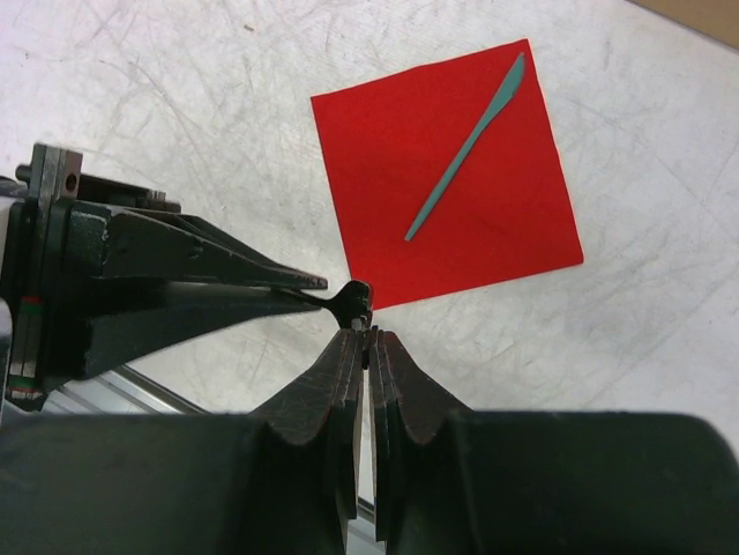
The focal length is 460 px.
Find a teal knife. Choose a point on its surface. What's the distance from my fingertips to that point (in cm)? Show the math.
Where the fingertips would meet: pixel (358, 333), depth ≈ 14.9 cm
Teal knife: pixel (514, 75), depth ≈ 39.2 cm
Ahead = object depth - fingertip depth = 39.2 - 14.9 = 24.3 cm
Right of the fingertips ≈ 13.1 cm
Down from the fingertips ≈ -19.2 cm
Total distance = √(ahead² + right² + down²) = √(24.3² + 13.1² + (-19.2)²) = 33.6 cm
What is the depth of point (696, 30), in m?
0.375
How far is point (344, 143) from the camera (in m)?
0.414
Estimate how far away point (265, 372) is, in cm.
42.8
